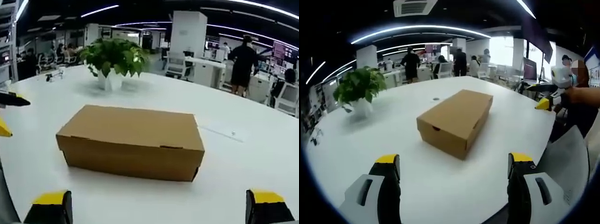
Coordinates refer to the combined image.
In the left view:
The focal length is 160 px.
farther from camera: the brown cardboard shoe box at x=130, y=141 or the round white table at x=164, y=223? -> the brown cardboard shoe box
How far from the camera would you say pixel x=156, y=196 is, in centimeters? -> 26.5 centimeters
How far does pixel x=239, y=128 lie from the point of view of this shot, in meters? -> 0.527 meters
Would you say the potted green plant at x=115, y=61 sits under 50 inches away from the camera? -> yep
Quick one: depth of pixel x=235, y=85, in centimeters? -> 252.4 centimeters
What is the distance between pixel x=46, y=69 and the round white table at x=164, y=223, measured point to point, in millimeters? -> 6240 millimeters
